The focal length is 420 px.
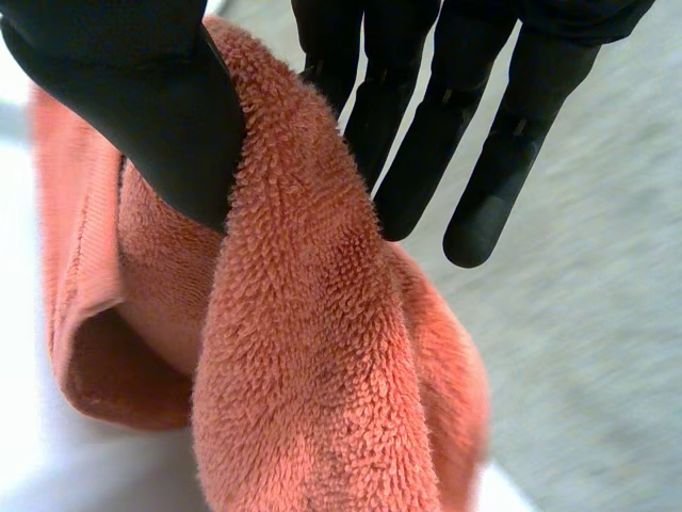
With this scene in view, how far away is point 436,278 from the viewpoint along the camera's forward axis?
63.3cm

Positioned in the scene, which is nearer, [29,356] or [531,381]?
[29,356]

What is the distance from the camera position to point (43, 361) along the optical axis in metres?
0.305

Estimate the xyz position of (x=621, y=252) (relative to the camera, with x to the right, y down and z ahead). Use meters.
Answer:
(0.363, 0.000, 0.530)

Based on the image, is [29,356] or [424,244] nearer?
[29,356]

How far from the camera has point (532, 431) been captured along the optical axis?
0.572 meters

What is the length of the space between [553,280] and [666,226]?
0.467ft

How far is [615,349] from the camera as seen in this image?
20.94 inches

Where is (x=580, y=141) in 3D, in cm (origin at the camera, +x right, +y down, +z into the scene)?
(32.1, -14.7, 55.1)

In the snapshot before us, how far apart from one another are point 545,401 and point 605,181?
30.2cm

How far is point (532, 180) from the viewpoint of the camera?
0.576m

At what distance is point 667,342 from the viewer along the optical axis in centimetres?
50.9

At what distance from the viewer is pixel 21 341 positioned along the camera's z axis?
30.6cm

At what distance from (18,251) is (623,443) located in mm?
703

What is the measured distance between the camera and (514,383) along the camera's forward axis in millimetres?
583

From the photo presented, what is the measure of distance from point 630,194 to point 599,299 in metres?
0.138

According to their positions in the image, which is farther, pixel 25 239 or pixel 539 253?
pixel 539 253

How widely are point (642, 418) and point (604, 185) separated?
0.298 m

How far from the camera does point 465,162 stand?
615mm

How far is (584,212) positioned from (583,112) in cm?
13.3

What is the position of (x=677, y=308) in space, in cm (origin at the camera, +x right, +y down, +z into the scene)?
(41.3, 6.8, 50.5)
